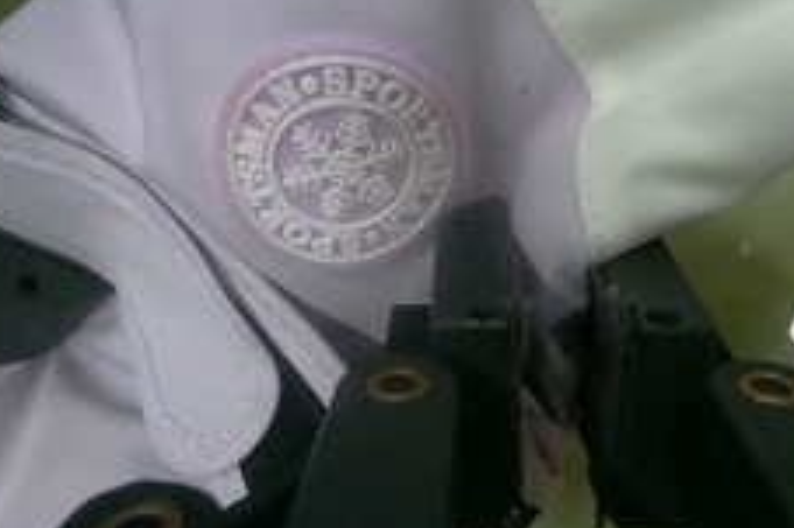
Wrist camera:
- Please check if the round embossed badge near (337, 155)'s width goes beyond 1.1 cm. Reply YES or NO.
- YES
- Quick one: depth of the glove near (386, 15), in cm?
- 8.0 cm
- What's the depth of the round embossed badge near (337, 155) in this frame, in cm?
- 8.6 cm
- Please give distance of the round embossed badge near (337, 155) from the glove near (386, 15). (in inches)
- 0.7 in
